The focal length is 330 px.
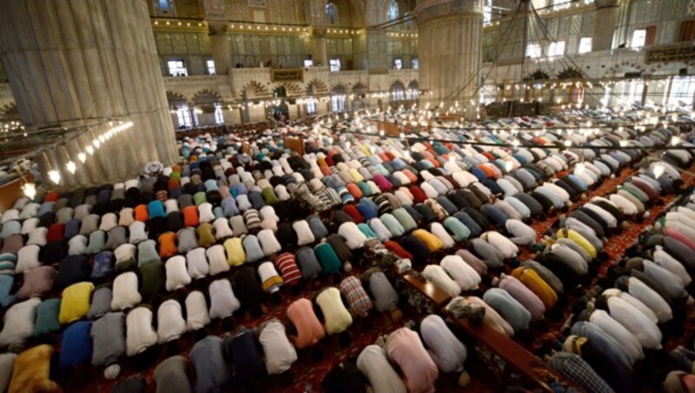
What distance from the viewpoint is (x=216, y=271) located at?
5.87 m

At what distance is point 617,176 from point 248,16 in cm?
2334

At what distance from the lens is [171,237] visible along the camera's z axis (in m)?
6.81

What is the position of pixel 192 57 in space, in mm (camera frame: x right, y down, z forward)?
(-10974, -9806, 23078)

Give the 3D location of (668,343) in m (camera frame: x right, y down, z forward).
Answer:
(4.46, 2.03, 4.53)

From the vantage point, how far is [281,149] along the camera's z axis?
1376 cm

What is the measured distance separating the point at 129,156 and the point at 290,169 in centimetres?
540

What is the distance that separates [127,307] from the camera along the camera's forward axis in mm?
5043

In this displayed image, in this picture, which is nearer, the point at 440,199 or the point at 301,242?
the point at 301,242

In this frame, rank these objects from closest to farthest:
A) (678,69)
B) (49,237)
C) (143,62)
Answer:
1. (49,237)
2. (143,62)
3. (678,69)

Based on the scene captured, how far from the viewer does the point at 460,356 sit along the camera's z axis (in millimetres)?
3861

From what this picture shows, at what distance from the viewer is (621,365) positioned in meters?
3.60

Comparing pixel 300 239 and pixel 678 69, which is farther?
pixel 678 69

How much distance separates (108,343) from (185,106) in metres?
15.4

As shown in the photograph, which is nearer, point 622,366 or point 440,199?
point 622,366

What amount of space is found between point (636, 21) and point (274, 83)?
2366 cm

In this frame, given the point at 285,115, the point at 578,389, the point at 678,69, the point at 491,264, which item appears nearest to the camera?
the point at 578,389

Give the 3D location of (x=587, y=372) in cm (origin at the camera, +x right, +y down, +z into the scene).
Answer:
(251, 184, 341)

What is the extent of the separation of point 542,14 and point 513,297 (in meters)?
27.9

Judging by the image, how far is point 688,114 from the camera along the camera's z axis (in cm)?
1396

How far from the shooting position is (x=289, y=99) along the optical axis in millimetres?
19781

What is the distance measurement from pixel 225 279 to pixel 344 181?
5280mm

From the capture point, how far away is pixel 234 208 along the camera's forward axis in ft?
27.0
